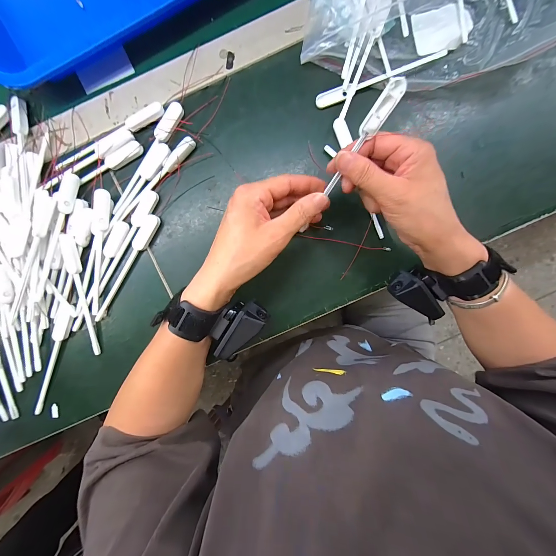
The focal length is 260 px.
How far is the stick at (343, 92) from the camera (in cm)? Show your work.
Edge pixels: (315, 102), (446, 55)
Actual size ~ 15.5 cm
Size in pixels = sqrt((446 - 315)**2 + (102 - 55)**2) = 139 px
Depth = focal length * actual size / size in pixels = 260 * 15.5 / 139 = 29.0 cm
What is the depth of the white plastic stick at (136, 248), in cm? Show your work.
Edge pixels: (156, 215), (96, 321)
Actual size ~ 14.5 cm
Size in pixels = sqrt((156 - 96)**2 + (321 - 215)**2) = 122 px
Depth = focal length * actual size / size in pixels = 260 * 14.5 / 122 = 30.9 cm
